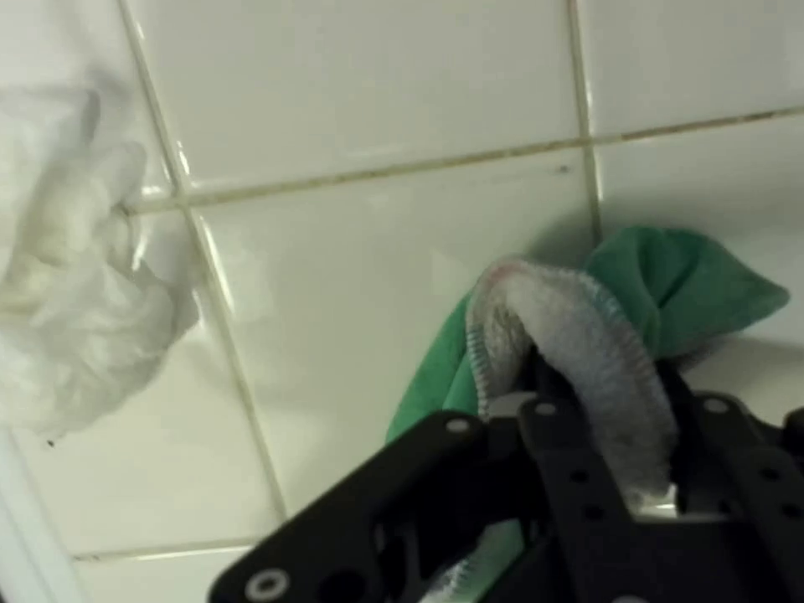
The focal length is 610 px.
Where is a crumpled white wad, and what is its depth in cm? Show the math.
Location: (55, 277)
Edge pixels: (68, 90), (68, 430)
Apparent size = 430 - 90 = 340 px
Physical size ~ 9.0 cm
Distance from the camera = focal length * physical size / apparent size = 610 * 9.0 / 340 = 16.1 cm
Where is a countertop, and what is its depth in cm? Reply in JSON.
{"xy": [348, 109], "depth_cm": 16.0}
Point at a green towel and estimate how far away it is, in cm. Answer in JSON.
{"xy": [683, 290], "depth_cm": 15.5}
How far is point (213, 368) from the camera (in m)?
0.19
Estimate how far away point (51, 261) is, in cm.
15.9
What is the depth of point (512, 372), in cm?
15.8
